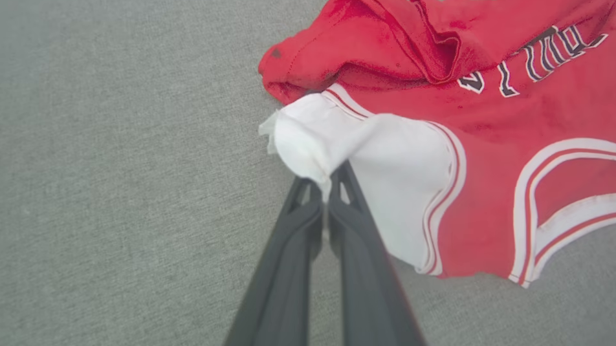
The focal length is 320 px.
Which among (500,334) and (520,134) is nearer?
(500,334)

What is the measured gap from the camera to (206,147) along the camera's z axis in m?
0.235

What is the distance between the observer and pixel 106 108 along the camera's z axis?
0.249m

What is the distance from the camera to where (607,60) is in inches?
9.11

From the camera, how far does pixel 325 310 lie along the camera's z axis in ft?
0.670

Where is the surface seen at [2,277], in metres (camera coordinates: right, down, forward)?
(-0.191, 0.065, 0.214)

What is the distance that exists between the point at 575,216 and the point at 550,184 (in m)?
0.030

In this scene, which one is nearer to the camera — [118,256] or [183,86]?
[118,256]

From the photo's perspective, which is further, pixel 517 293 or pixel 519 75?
pixel 519 75

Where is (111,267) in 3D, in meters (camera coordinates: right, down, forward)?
(-0.122, 0.058, 0.213)

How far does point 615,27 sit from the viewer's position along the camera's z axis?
9.43 inches

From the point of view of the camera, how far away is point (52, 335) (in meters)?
0.202

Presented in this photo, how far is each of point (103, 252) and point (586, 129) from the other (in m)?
0.360

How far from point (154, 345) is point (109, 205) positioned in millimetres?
93

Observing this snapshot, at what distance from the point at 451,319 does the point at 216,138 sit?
0.202m

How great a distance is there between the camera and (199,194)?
0.225 m

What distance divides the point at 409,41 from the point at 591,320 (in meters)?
0.237

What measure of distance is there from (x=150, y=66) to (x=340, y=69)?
157 millimetres

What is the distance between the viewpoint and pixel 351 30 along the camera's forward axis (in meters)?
0.222

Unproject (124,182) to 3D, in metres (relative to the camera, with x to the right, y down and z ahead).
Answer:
(-0.125, 0.006, 0.229)

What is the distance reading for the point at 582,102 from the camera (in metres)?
0.228
